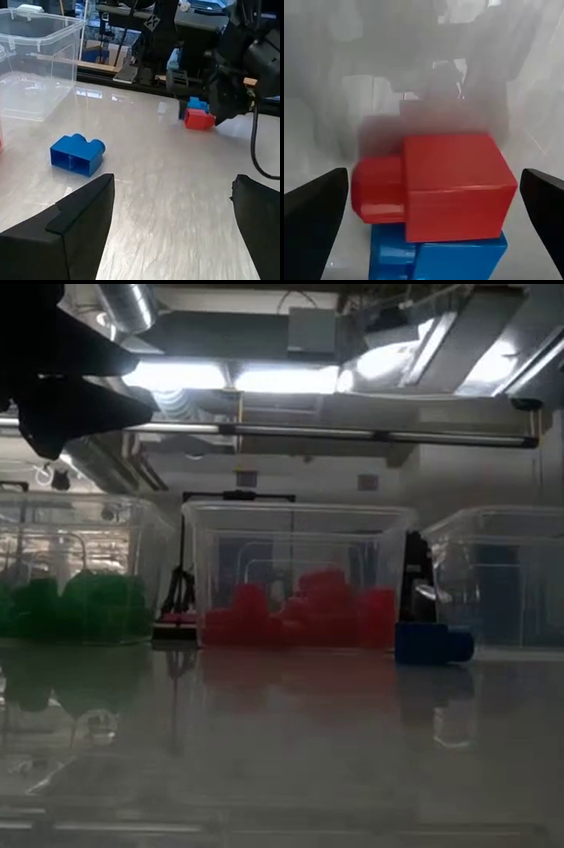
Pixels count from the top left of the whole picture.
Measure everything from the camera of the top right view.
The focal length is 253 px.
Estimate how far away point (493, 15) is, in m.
0.09
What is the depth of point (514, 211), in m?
0.15
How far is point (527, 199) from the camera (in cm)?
10.5
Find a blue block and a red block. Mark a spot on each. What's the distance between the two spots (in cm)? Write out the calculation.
Blue block: at (440, 253), depth ≈ 11.2 cm
Red block: at (455, 186), depth ≈ 9.0 cm
Offset in the image plane ≈ 3.3 cm
Depth offset = 11.2 - 9.0 = 2.2 cm
Straight-line distance = sqrt(offset in the image plane^2 + depth offset^2) = sqrt(3.3^2 + 2.2^2) = 4.0 cm
